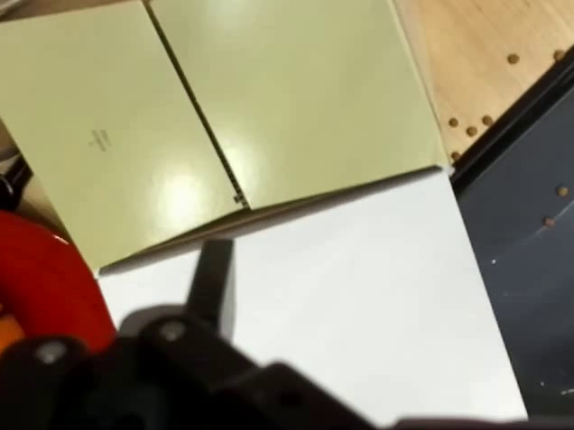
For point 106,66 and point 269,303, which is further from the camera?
point 269,303

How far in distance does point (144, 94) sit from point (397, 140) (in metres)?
0.09

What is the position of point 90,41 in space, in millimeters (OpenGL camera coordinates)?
(-70, 62, -237)

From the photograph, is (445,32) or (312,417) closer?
(312,417)

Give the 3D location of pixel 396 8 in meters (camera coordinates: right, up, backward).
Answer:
(0.035, 0.066, -0.208)

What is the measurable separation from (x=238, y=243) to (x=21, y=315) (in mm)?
300

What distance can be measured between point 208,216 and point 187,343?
0.15 m

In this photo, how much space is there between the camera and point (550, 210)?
39.4 centimetres

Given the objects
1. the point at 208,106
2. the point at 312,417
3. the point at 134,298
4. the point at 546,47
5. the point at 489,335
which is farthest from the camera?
the point at 546,47

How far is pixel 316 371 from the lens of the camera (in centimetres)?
28.4

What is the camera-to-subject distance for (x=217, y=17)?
0.22m

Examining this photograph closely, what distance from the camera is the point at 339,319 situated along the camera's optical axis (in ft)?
0.89

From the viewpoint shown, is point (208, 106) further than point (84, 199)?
No

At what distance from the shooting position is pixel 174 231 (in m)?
0.27

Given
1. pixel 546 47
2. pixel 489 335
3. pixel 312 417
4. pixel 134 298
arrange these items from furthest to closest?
pixel 546 47
pixel 134 298
pixel 489 335
pixel 312 417

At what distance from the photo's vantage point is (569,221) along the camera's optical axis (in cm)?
39.5

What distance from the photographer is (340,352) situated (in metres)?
0.28

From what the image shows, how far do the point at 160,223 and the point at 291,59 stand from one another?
89mm

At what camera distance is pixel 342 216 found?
0.821 feet

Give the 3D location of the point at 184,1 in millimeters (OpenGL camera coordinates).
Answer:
(-35, 72, -222)

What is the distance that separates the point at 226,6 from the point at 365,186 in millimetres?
83

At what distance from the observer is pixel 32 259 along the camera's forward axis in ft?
1.55

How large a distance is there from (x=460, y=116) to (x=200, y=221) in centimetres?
19.3
